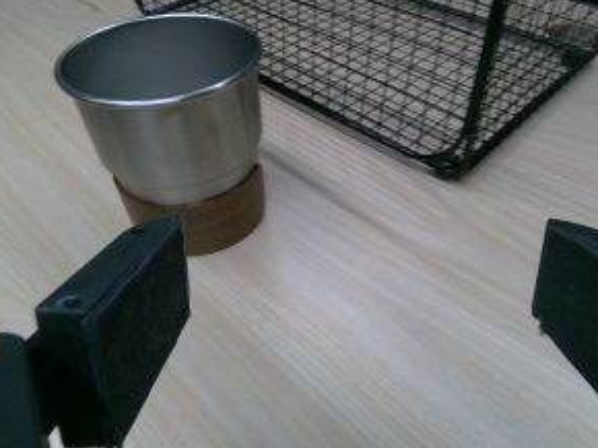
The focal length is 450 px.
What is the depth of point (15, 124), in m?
0.29
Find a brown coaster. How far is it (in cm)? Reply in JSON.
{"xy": [211, 215], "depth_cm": 19.8}
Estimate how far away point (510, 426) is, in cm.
15.6
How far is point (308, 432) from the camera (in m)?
0.15
